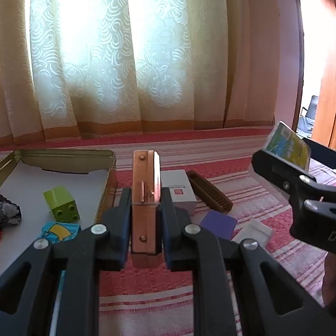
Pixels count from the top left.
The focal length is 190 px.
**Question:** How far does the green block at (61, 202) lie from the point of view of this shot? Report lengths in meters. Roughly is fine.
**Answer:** roughly 0.20 meters

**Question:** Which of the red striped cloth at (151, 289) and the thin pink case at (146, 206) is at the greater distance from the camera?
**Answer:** the red striped cloth

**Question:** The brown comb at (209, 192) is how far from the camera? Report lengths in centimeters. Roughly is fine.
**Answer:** roughly 25 centimeters

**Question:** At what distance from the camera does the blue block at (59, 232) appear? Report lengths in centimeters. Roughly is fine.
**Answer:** roughly 15 centimeters

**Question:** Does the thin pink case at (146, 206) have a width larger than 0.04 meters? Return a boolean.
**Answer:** false

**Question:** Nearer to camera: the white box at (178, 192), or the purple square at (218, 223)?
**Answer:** the purple square

